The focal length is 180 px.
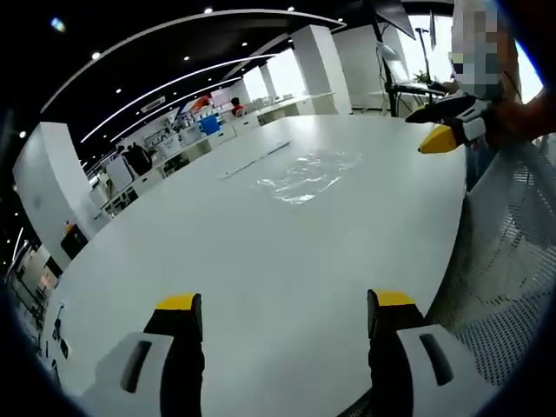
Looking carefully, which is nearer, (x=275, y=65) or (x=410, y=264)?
(x=410, y=264)

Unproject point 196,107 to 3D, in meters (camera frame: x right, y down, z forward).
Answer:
(-3.017, -3.572, 5.119)

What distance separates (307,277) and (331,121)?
852 millimetres

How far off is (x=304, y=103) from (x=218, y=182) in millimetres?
3417

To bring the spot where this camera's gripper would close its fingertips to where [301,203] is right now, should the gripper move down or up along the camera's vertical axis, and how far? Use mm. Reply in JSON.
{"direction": "up", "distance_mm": 64}

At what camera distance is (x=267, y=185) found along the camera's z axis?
436mm

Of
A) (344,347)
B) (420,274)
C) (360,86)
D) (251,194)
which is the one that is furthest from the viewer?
(360,86)

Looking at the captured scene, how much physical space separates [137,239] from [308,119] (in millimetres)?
1062

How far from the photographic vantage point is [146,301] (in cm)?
23.3

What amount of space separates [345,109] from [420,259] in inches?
200.73

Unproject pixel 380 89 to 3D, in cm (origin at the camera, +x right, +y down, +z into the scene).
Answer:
(245.6, -314.0, 352.1)

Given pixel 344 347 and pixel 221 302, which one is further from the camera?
pixel 221 302

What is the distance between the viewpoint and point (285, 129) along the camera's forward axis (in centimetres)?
91.1

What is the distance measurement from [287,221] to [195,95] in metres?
7.001

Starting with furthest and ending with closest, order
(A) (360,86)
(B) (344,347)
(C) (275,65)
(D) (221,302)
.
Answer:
(C) (275,65) → (A) (360,86) → (D) (221,302) → (B) (344,347)

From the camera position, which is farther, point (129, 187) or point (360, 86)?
point (360, 86)

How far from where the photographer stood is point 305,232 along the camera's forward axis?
0.897 feet

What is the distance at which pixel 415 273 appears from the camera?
0.162 m

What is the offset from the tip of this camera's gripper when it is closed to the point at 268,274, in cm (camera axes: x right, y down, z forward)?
(-1.8, 3.2, 10.5)

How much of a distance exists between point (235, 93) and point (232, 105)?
191.4cm

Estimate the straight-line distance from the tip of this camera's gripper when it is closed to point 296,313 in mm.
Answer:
80

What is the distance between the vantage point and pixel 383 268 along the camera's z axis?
0.184 metres

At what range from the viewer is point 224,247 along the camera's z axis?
29.9 cm

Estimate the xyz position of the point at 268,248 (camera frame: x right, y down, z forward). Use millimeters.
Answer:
(-24, 55, 269)

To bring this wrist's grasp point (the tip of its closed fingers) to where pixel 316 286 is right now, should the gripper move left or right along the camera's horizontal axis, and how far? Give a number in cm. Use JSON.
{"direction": "right", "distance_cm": 3.9}

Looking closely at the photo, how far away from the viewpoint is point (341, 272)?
0.201 meters

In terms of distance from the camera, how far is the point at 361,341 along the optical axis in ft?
0.425
